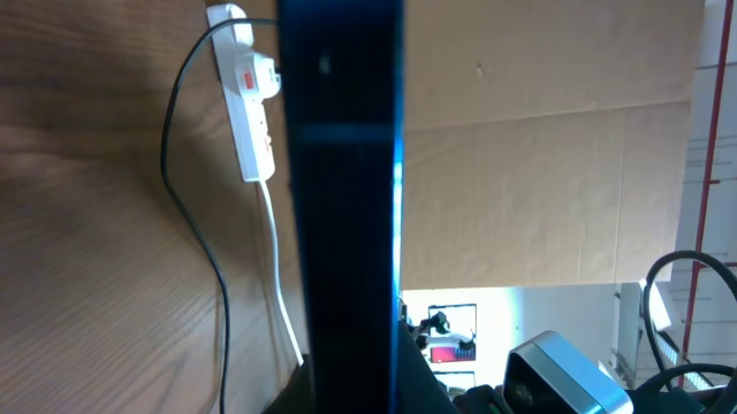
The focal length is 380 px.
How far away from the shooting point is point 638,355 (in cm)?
306.5

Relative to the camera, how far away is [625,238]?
84.4 centimetres

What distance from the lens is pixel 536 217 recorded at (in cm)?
86.7

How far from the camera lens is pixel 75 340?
235mm

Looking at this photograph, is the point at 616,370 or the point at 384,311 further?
the point at 616,370

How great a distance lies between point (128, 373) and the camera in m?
0.273

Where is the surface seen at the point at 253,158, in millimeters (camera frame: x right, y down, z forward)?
(-146, -61, 465)

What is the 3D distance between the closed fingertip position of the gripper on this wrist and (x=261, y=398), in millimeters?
39

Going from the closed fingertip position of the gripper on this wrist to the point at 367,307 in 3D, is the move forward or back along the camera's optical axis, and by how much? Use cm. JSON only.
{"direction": "back", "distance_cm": 3.8}

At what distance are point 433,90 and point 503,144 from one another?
19.8cm

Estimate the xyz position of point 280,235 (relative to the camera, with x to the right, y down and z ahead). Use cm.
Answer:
(-14.0, 4.3, 57.6)

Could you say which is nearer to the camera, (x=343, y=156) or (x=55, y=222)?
(x=343, y=156)

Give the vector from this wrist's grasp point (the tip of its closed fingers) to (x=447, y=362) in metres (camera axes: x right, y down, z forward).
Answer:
(0.573, 1.143, 2.723)

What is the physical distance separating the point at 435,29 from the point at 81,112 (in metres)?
0.711

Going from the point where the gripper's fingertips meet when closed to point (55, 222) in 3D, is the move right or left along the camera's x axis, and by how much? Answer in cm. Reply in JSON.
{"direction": "left", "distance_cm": 19.3}

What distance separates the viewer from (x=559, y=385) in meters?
0.143

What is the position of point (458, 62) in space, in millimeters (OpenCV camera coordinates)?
(188, -313, 806)

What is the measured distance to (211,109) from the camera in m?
0.413

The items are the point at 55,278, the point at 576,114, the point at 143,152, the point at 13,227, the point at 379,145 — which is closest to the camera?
the point at 379,145

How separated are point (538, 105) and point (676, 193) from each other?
1.167ft

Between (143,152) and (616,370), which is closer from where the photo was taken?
(143,152)

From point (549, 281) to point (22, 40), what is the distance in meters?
0.974

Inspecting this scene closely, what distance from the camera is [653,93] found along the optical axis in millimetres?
757

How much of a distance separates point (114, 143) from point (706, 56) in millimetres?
3345

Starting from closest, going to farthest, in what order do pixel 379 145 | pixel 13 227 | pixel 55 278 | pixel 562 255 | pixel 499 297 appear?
pixel 379 145, pixel 13 227, pixel 55 278, pixel 562 255, pixel 499 297

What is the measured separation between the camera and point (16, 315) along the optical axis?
0.664 feet

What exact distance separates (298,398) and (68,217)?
0.805 feet
